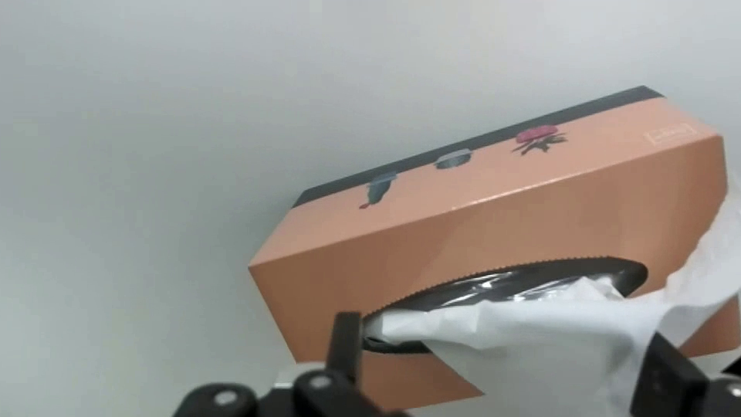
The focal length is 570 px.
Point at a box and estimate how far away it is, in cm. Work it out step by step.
Location: (590, 182)
Opposite edges: (267, 304), (724, 164)
Span in the image = sqrt((724 - 267)**2 + (304 - 164)**2) = 478 px
True span ~ 23.2 cm
Distance from the camera = focal length * true span / span in the image = 570 * 23.2 / 478 = 27.7 cm
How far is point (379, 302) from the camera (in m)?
0.302
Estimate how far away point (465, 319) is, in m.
0.250
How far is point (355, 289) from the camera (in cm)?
30.0
